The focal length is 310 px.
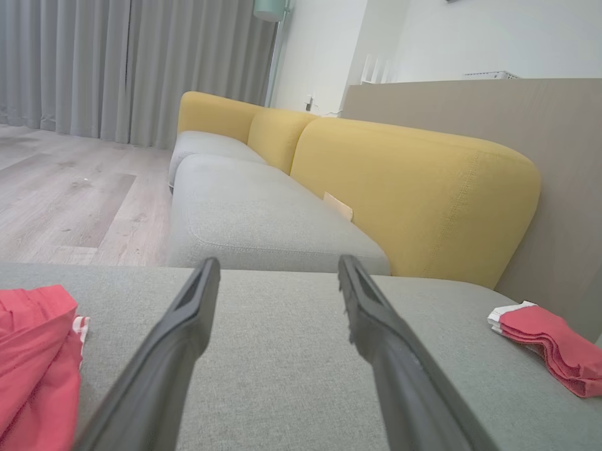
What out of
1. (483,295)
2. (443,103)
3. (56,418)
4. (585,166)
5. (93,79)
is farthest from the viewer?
(93,79)

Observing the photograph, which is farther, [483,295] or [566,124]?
[566,124]

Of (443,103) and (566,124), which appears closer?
(566,124)

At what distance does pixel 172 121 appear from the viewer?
3.376m

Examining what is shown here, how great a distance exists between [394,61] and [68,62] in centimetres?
305.0

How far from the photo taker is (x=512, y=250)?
880 millimetres

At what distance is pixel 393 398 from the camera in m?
0.065

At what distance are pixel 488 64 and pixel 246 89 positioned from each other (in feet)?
8.997

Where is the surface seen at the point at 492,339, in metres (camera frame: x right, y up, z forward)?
(0.282, -0.169, 0.459)

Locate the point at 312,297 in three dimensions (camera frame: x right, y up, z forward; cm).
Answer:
(1.7, -10.6, 44.5)

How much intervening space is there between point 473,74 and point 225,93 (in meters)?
2.795

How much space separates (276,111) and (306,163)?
2.895ft

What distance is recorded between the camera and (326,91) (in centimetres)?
215.4

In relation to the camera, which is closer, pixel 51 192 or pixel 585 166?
pixel 585 166

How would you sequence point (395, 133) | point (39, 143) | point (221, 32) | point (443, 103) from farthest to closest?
point (221, 32) > point (39, 143) > point (443, 103) > point (395, 133)

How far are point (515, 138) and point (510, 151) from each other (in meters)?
0.193

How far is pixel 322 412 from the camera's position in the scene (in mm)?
261

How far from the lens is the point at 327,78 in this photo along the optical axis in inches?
84.92

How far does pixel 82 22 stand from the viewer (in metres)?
2.751

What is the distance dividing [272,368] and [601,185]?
2.976ft

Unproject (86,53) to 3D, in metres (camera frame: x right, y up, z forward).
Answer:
(-2.100, 1.701, 2.855)

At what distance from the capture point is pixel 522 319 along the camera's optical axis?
0.470 meters

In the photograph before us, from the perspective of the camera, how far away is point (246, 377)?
0.274 m
